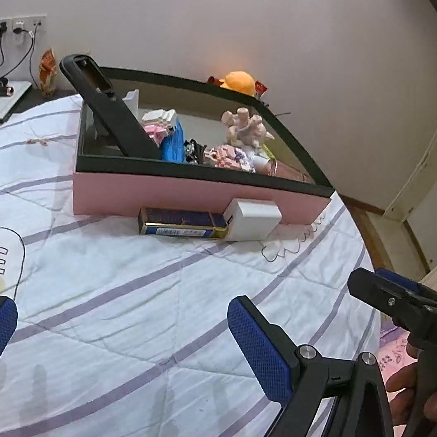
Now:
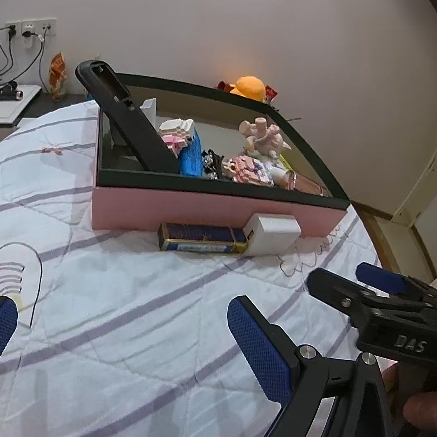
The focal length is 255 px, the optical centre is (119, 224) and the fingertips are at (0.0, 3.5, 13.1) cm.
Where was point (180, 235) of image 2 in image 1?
[159, 219]
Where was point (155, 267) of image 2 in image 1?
[134, 250]
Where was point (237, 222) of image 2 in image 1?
[217, 208]
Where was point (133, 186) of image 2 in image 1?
[112, 171]
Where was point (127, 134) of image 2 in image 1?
[108, 123]
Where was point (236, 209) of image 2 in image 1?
[216, 194]
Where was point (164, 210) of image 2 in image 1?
[143, 195]
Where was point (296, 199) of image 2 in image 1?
[276, 185]
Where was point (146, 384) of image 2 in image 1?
[125, 364]
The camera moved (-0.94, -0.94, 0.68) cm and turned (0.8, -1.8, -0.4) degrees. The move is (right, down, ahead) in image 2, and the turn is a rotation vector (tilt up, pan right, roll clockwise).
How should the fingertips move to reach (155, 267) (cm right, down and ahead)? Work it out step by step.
Same point in image 1: (134, 250)
Lens distortion: small
With the camera's turn undone = (134, 250) rotated by (-0.8, 1.8, 0.4) degrees = (142, 254)
Parallax in x = 142 − 155 = -13 px
Pixels from centre = 142 − 119 = 23 px
Depth = (focal length × move right − pixels from centre × move ahead) / parallax = (255 × (-0.94) − 23 × 0.68) / (-13) = (-239.7 − 15.64) / (-13) = -255.34 / (-13) = 19.6 cm
Right of the camera = (x − centre x) × depth / focal length = (155 − 119) × 19.6 / 255 = 2.8 cm
Down from the camera = (y − centre y) × depth / focal length = (267 − 224) × 19.6 / 255 = 3.3 cm
Offset = (right, down, depth) − fingertips = (2.8, 3.3, 19.6) − (0.0, 3.5, 13.1) = (2.8, -0.2, 6.5) cm
Is that point where the fingertips would close? no
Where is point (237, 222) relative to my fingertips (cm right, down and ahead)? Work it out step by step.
Same point in image 1: (217, 208)
Lens distortion: too large to triangulate
Depth by eye ≈ 20.8 cm
Right of the camera ≈ 10.4 cm
Down from the camera ≈ -0.2 cm
Offset = (right, down, depth) − fingertips = (10.4, -0.2, 20.8) − (0.0, 3.5, 13.1) = (10.4, -3.7, 7.7) cm
Is that point where the fingertips would close? no
